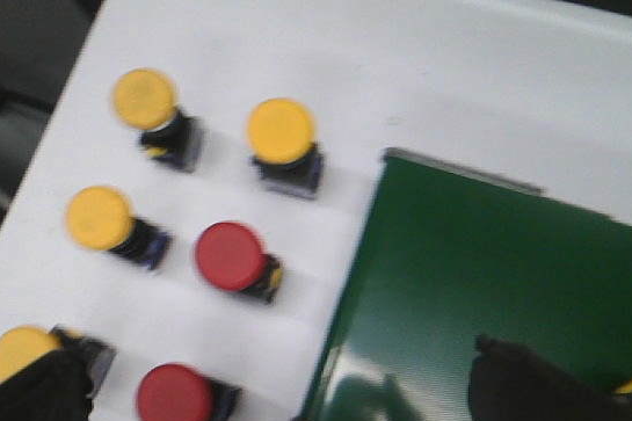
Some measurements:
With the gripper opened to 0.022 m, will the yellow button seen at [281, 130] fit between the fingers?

No

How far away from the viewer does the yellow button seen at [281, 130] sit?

0.305 m

